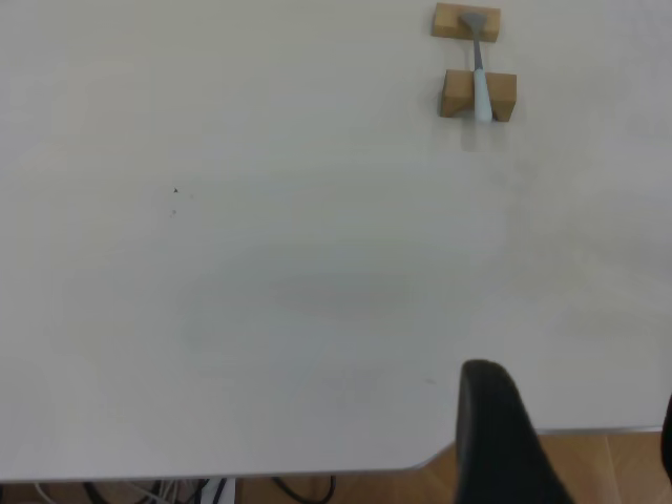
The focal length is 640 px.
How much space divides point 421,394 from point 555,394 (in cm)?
9.7

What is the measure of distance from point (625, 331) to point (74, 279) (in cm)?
42.7

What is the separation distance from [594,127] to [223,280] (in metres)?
0.35

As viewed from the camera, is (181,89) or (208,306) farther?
(181,89)

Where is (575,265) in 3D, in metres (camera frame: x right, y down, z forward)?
(0.184, 0.004, 0.512)

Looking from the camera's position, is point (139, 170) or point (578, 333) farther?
point (139, 170)

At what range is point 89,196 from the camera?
544mm

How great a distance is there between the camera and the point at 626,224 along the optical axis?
0.53 m

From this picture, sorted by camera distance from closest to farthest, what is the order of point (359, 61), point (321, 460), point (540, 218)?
point (321, 460), point (540, 218), point (359, 61)

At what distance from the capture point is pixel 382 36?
2.033 ft

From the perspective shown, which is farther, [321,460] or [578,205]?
[578,205]

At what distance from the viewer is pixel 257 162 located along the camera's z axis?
0.56 metres

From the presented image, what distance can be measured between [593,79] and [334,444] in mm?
402

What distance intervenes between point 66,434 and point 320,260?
0.733 feet

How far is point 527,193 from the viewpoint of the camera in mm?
541

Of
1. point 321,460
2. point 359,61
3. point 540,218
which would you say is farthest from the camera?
point 359,61

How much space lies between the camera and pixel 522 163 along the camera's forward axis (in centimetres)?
55.4

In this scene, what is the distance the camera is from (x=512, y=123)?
573mm

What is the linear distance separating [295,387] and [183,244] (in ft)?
0.50

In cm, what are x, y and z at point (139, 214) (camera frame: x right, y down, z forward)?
(-16.9, -3.8, 53.6)

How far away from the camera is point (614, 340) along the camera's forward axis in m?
0.48

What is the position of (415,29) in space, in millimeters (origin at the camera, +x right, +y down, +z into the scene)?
(69, -222, 622)

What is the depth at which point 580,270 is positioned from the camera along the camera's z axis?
1.674 feet
